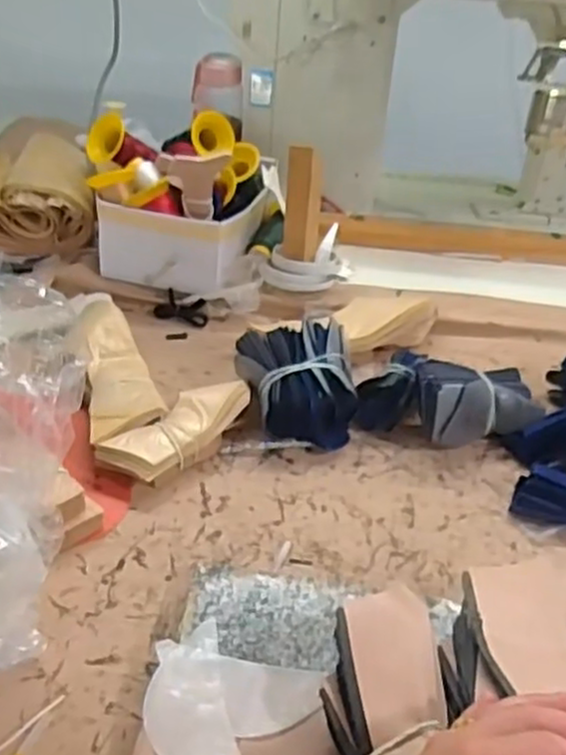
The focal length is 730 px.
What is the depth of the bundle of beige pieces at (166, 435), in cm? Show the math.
Edge pixels: (106, 467), (245, 383)
Physical size: about 14.8 cm
Size in pixels = sqrt((245 - 106)^2 + (467 - 383)^2) = 162 px
Distance from the camera = focal length * physical size / size in pixels = 730 * 14.8 / 162 = 66.7 cm
